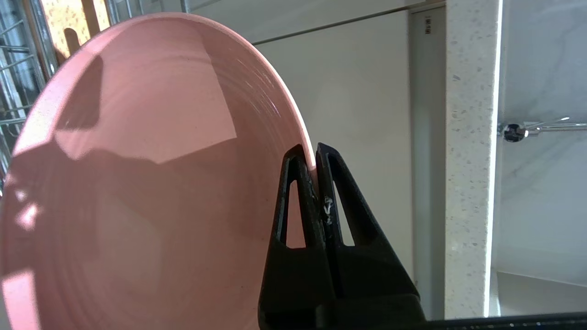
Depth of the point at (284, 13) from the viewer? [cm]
36.5 centimetres

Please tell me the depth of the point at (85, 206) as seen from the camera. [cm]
18.4 centimetres

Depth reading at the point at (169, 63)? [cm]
16.7 centimetres

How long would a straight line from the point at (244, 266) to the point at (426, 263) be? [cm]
26.3 centimetres

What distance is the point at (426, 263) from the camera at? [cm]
34.5 centimetres

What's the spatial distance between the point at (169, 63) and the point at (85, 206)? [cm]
10.3 centimetres

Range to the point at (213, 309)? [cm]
16.1 centimetres

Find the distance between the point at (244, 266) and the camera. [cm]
16.3 centimetres

